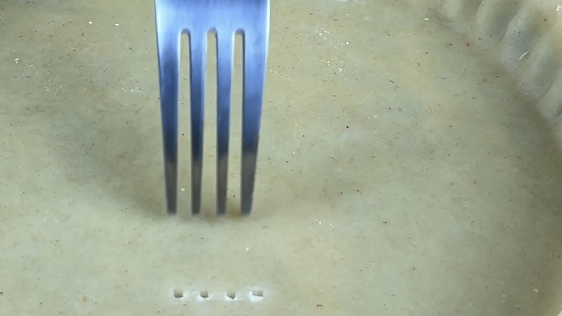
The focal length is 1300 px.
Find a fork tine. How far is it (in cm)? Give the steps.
Pixel: (252, 109)
Endpoints: (245, 214), (258, 24)
Apparent size = √((258 - 245)² + (214 - 24)²) = 190 px
True size ≈ 4.3 cm
Distance = focal length · true size / apparent size = 1300 · 4.3 / 190 = 29.4 cm
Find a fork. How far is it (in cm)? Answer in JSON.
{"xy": [195, 11], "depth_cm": 29.8}
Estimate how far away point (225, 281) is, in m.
0.306
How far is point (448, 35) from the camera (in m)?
0.361
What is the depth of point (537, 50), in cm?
34.5
